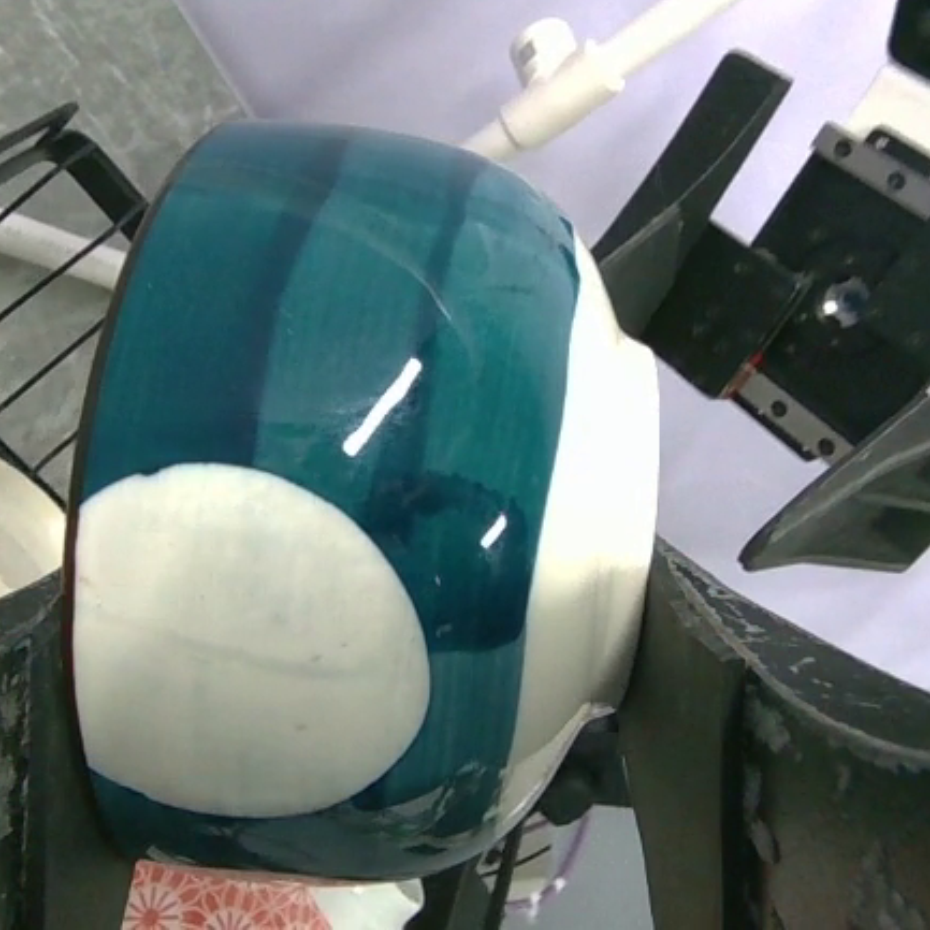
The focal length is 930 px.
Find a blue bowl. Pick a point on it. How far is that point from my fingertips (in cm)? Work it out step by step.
Where the fingertips would meet: at (395, 530), depth ≈ 14.9 cm
Blue bowl: at (364, 505), depth ≈ 9.2 cm
Forward = object depth - fingertip depth = 9.2 - 14.9 = -5.7 cm
Right of the fingertips ≈ -0.1 cm
Down from the fingertips ≈ -0.9 cm
Total distance = √(forward² + right² + down²) = √((-5.7)² + (-0.1)² + (-0.9)²) = 5.8 cm
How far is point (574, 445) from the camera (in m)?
0.103
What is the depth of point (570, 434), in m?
0.102
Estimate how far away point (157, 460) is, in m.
0.092
